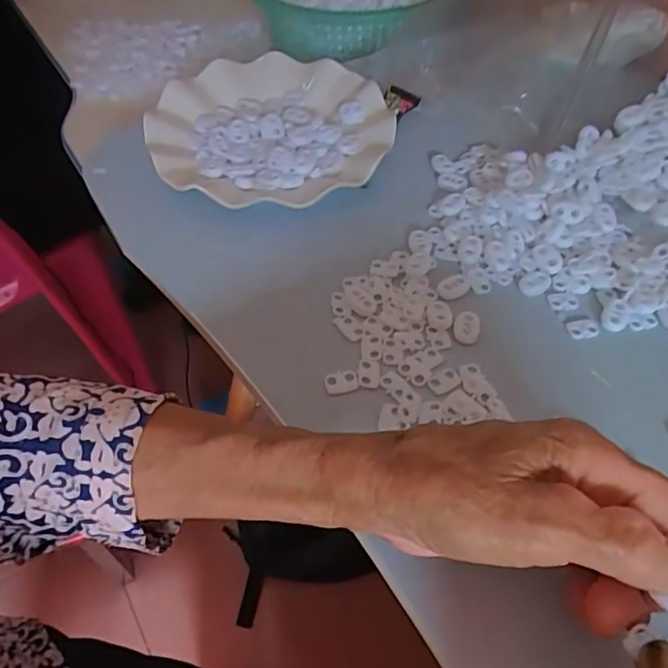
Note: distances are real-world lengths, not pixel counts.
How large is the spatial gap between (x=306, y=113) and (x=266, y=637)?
836mm

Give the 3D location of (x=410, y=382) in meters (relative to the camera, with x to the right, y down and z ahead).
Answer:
(0.043, 0.027, 0.317)

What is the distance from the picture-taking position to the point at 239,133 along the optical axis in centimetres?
42.4

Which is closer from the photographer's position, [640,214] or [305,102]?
[640,214]

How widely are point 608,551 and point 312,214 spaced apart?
0.281m

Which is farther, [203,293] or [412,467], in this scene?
[203,293]

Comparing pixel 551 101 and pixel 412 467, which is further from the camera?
pixel 551 101

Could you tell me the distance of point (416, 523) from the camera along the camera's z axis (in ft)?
0.642

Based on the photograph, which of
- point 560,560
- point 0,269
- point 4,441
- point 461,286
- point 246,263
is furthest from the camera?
point 0,269

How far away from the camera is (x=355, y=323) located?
343mm

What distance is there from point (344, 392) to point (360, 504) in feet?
0.373

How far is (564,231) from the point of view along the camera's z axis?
0.378 meters

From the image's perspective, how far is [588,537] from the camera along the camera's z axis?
0.590 ft

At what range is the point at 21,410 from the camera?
262mm

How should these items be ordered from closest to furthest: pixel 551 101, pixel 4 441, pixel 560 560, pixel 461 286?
pixel 560 560 < pixel 4 441 < pixel 461 286 < pixel 551 101

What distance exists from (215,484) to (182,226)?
9.03 inches

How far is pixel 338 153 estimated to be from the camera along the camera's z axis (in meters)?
0.422

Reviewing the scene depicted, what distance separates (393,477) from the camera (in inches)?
7.84

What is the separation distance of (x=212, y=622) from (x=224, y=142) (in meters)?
0.829

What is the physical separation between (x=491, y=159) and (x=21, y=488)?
14.68 inches

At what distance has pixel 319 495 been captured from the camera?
0.218 m

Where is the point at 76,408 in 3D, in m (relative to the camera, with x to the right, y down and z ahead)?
(-0.117, 0.034, 0.259)

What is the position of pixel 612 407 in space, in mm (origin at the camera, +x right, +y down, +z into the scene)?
(153, 40, 312)
